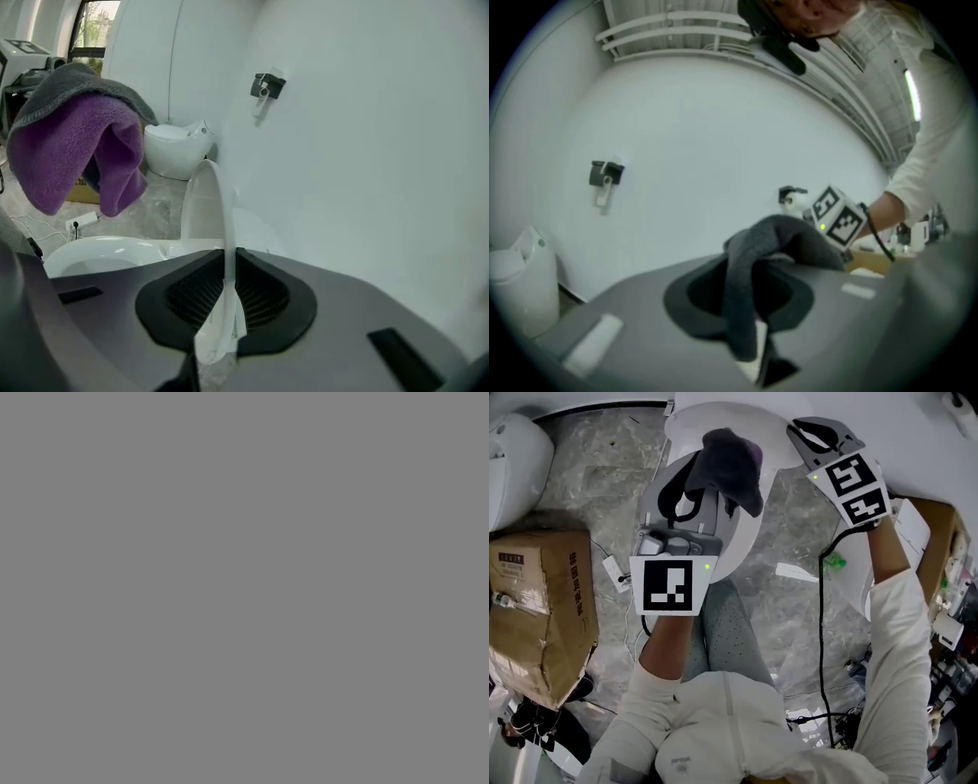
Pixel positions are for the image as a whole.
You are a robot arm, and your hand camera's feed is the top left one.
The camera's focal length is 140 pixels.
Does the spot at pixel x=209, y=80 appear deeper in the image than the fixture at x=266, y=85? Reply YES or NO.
YES
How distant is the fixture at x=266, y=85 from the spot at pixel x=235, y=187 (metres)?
The distance is about 0.653m.
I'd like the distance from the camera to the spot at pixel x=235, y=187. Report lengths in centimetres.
It's roughly 96.9cm from the lens.
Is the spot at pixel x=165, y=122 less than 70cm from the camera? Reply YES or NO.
NO
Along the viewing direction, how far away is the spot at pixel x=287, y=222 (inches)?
Roughly 21.8in from the viewpoint.
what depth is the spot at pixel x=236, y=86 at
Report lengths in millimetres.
The spot at pixel x=236, y=86 sits about 1144mm away.
